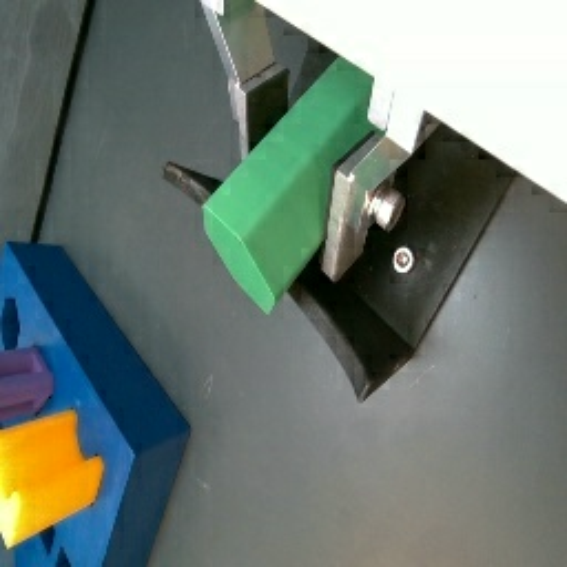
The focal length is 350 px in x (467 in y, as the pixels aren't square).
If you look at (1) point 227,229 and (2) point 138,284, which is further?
(2) point 138,284

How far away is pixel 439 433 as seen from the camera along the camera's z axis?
170mm

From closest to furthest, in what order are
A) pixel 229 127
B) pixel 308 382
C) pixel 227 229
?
pixel 227 229 < pixel 308 382 < pixel 229 127

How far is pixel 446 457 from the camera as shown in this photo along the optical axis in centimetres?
16.8

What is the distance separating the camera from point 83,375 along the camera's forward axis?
25.1cm

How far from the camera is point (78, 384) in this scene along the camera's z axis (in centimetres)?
25.4

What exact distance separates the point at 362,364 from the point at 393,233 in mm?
75

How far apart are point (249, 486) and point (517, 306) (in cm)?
17.6

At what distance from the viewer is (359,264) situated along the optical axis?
184mm

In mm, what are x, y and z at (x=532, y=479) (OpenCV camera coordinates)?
(112, 63, 150)

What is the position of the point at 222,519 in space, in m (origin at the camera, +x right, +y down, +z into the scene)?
(-0.038, 0.124, 0.245)

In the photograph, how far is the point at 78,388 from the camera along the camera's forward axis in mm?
254

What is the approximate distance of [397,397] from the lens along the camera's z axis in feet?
0.593

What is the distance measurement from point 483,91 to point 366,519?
0.582 feet

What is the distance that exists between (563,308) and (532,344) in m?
0.016

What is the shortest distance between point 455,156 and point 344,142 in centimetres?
6.1

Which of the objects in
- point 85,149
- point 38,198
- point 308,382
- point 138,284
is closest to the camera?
point 308,382

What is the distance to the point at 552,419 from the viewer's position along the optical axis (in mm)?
146

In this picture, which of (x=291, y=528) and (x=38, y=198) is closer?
(x=291, y=528)

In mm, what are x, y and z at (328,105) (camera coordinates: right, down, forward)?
(21, -55, 140)

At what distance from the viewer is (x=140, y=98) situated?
29.3 cm

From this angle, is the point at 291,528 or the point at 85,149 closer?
the point at 291,528

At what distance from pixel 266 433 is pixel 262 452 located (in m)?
0.011
